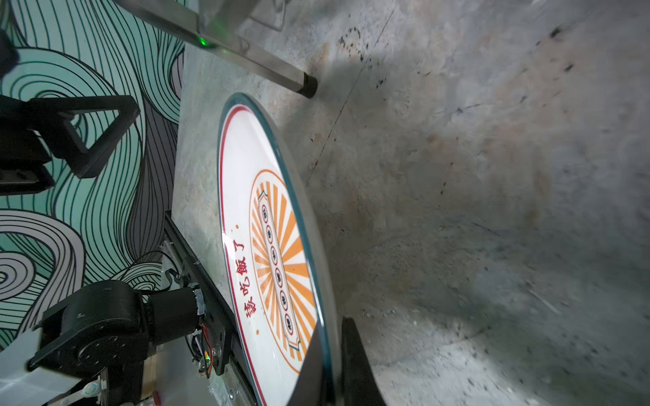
The point at <568, 173> has a depth from the camera of 8.7 cm.
Measured from the camera, the closer of the point at <542, 315> and the point at <210, 281> is the point at <542, 315>.
Of the point at <363, 264> and the point at <443, 334>, the more remote from the camera is the point at <363, 264>.
As for the point at <244, 333> and the point at <277, 192>, the farther away is the point at <244, 333>.
The segment joining the point at <244, 333> and the point at <542, 315> has a length of 21.9 cm.
A straight line from the point at <443, 334> to the point at <277, 192> would be 11.5 cm long.
